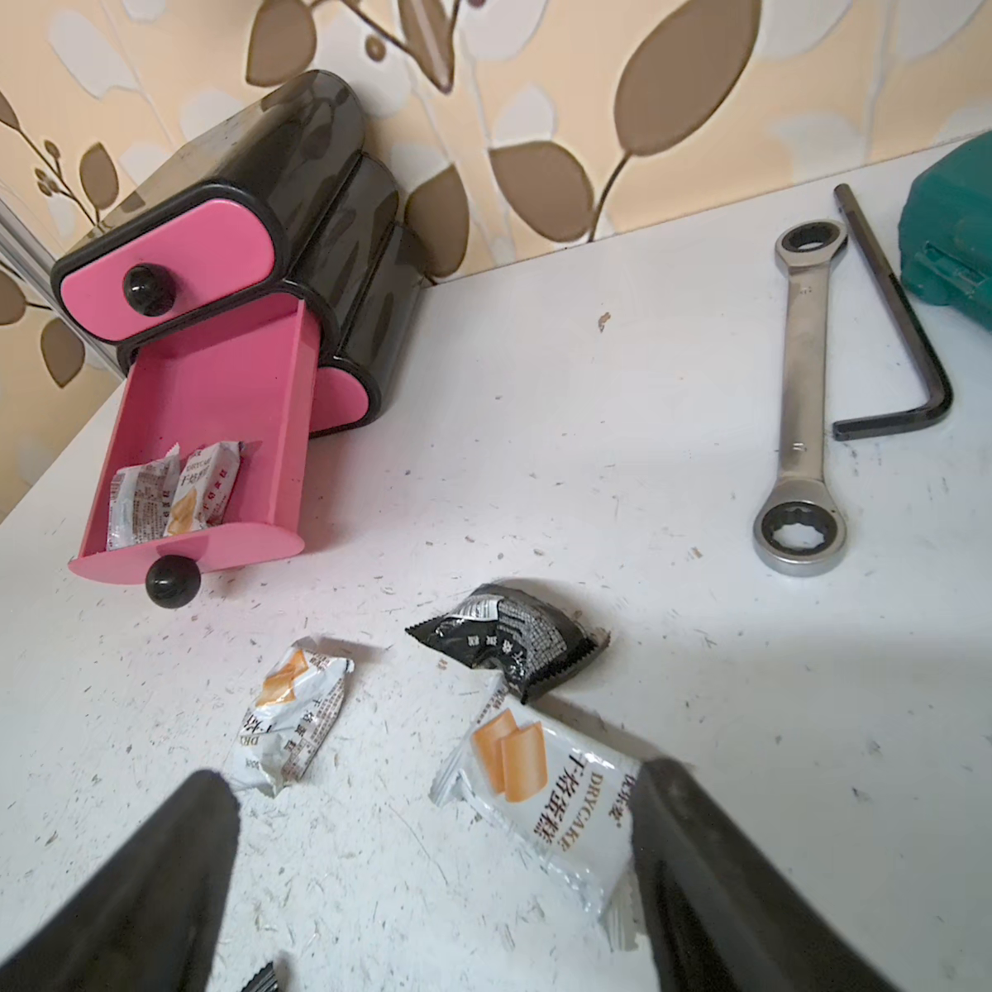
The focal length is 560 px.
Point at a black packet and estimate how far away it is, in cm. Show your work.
Pixel: (506, 631)
Endpoints: (488, 668), (530, 596)
Span in pixels = √((530 - 488)² + (668 - 596)²) = 83 px
Actual span ≈ 3.9 cm
Distance = focal length · actual span / span in pixels = 560 · 3.9 / 83 = 26.3 cm
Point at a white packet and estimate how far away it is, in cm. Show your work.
Pixel: (291, 714)
Endpoints: (255, 703), (321, 740)
Span in pixels = √((321 - 255)² + (740 - 703)²) = 76 px
Actual span ≈ 3.8 cm
Distance = focal length · actual span / span in pixels = 560 · 3.8 / 76 = 28.0 cm
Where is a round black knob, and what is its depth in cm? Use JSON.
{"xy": [148, 280], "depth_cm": 35.3}
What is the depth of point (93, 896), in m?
0.065
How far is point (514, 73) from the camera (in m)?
0.399
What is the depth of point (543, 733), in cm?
22.3
